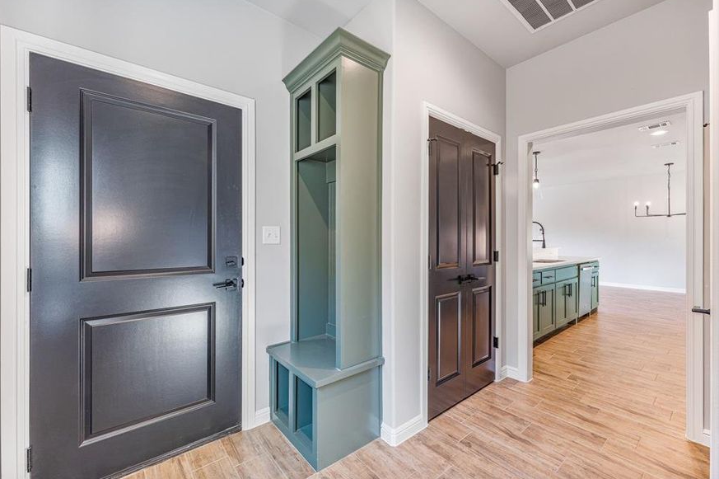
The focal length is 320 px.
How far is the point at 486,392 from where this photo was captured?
2.59 metres

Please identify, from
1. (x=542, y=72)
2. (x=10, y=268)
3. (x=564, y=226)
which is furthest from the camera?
(x=564, y=226)

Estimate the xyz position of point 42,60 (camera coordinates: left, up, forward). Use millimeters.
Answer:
(1462, 825, 1486)

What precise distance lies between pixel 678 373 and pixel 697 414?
1.39m

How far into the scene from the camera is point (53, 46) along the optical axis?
4.94 ft

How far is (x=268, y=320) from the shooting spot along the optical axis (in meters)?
2.18

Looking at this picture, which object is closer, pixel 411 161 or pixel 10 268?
pixel 10 268

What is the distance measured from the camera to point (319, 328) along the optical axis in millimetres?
2371

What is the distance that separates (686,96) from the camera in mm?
1978

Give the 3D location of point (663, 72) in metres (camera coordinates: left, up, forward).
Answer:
(-2.01, 1.11, 2.09)

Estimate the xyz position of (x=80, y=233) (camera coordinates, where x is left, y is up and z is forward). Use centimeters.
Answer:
(136, 3, 157)

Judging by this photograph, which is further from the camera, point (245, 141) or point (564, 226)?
point (564, 226)

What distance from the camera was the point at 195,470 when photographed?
1725 mm

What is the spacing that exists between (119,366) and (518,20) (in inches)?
131

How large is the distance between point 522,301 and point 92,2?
347 cm

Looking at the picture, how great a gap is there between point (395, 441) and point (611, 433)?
1415 millimetres

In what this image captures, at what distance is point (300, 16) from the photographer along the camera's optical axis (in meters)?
2.21

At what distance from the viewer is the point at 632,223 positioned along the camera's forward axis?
7800mm

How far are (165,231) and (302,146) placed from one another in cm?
102

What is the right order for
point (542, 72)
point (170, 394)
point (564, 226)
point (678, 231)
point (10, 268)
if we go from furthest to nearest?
1. point (564, 226)
2. point (678, 231)
3. point (542, 72)
4. point (170, 394)
5. point (10, 268)

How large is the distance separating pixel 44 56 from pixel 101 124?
34 cm

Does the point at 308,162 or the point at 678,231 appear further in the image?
the point at 678,231

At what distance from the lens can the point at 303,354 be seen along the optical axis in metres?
2.05
